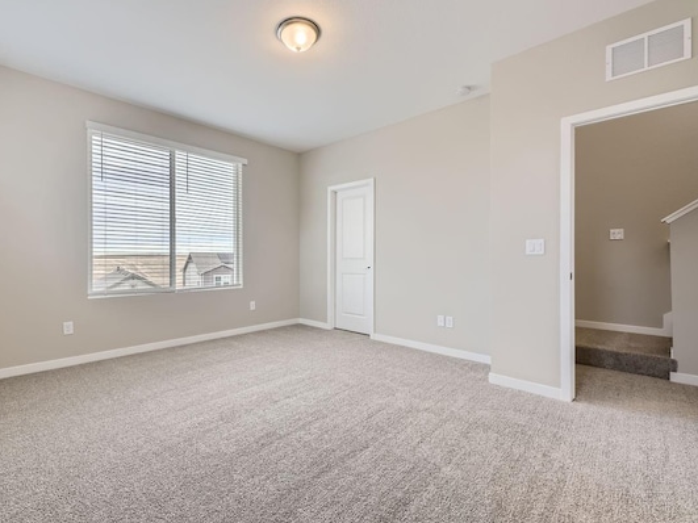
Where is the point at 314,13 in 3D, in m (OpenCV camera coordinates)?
(-0.24, -1.68, 2.36)

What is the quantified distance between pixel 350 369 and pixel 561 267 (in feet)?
6.47

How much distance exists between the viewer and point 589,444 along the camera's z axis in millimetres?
2152

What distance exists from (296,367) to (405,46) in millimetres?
2954

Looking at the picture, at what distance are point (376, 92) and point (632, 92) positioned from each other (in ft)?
6.64

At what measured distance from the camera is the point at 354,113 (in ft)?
13.4

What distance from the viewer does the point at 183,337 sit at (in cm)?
415

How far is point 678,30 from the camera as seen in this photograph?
237 centimetres

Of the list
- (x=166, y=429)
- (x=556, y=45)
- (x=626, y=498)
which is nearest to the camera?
(x=626, y=498)

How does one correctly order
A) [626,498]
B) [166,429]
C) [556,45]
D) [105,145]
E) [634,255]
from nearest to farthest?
[626,498], [166,429], [556,45], [105,145], [634,255]

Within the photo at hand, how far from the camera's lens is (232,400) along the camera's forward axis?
8.55 ft

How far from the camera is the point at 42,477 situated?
5.26ft

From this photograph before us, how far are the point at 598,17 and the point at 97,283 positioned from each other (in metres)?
4.79

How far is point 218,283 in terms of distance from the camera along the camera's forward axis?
4564mm

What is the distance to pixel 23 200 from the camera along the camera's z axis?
295 cm

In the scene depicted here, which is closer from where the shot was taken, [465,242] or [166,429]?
[166,429]

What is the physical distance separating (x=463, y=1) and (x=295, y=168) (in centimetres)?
361

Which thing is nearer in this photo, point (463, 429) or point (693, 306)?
point (463, 429)

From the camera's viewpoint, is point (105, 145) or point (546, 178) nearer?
point (546, 178)

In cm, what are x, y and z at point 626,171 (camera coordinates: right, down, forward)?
(331, -109, 453)

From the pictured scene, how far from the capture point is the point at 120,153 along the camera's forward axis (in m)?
3.59

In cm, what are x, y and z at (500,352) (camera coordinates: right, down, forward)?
(126, 78, 310)

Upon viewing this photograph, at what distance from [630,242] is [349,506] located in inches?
184
